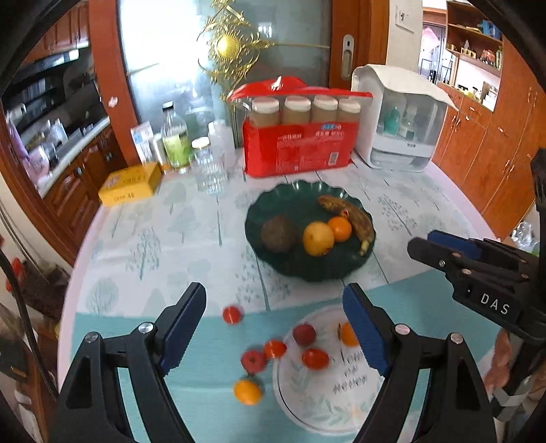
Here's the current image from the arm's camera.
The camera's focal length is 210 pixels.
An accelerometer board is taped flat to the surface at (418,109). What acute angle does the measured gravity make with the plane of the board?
5°.

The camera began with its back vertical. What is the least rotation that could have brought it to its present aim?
48°.

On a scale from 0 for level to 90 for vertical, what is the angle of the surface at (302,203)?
5°.

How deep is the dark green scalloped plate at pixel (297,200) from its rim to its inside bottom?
1.8 cm.

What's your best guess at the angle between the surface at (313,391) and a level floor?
0°.

